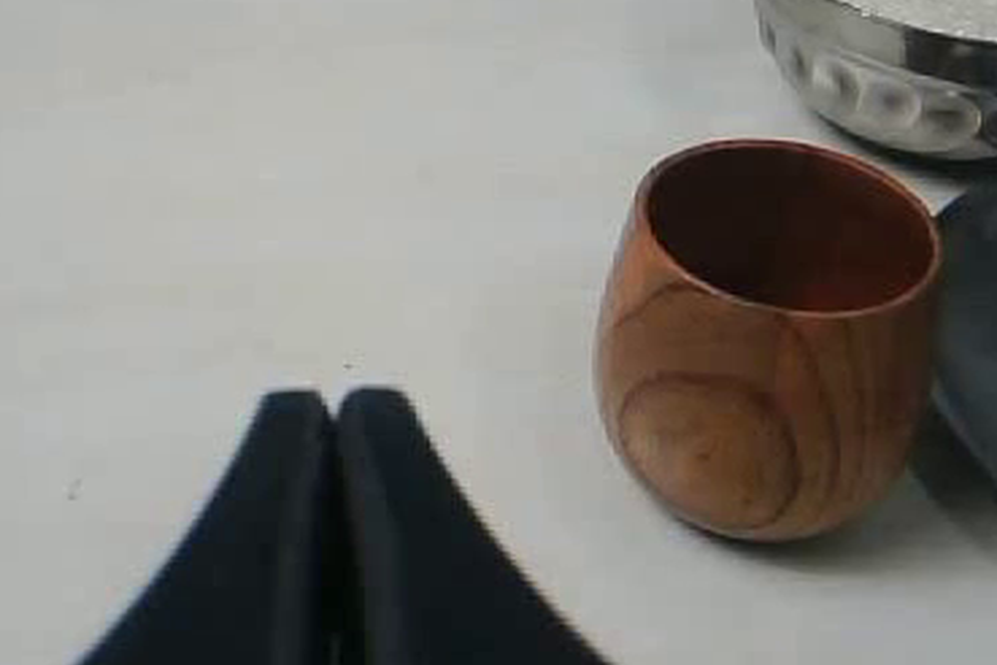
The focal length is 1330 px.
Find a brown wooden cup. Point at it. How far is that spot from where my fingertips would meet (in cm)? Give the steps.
Where the fingertips would meet: pixel (335, 492), depth ≈ 12.0 cm
Brown wooden cup: pixel (714, 393), depth ≈ 28.6 cm
Forward = object depth − fingertip depth = 28.6 − 12.0 = 16.6 cm
Right of the fingertips ≈ 8.4 cm
Down from the fingertips ≈ 2.3 cm
Total distance = √(forward² + right² + down²) = √(16.6² + 8.4² + 2.3²) = 18.7 cm
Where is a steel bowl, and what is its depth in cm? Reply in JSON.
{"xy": [919, 90], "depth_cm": 40.6}
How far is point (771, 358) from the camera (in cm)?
27.7
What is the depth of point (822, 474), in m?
0.289
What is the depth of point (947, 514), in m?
0.329
